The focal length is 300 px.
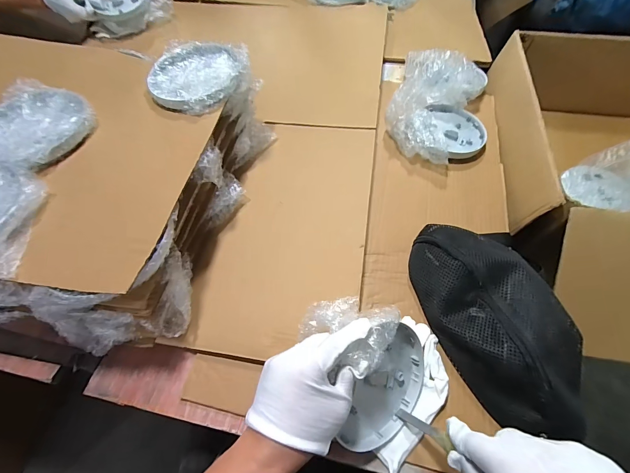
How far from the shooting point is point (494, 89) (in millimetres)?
652

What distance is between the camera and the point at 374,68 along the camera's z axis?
644 mm

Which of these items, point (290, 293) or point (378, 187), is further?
point (378, 187)

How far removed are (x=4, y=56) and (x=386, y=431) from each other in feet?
2.63

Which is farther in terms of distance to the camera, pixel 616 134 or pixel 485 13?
pixel 485 13

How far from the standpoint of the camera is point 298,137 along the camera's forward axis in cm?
56.7

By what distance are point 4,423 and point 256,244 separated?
86.3 centimetres

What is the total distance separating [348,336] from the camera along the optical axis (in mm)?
281

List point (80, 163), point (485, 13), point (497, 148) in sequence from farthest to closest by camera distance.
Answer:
1. point (485, 13)
2. point (497, 148)
3. point (80, 163)

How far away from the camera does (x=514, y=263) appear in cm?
38.8

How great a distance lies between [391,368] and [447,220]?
0.26 m

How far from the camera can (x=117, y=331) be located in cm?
34.8

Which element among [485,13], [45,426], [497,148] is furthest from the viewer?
[485,13]

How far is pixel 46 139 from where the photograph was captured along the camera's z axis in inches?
15.00

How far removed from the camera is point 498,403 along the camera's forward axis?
348 mm

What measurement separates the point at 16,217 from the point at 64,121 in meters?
0.15

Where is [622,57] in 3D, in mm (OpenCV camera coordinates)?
(667, -389, 659)

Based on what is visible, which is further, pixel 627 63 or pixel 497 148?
pixel 627 63

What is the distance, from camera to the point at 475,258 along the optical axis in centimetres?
39.0

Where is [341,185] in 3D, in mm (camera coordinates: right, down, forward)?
(44, -85, 508)

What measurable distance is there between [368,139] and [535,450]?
468 millimetres

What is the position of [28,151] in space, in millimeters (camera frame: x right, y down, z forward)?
(-344, -102, 365)

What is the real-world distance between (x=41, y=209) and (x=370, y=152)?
46.2 cm
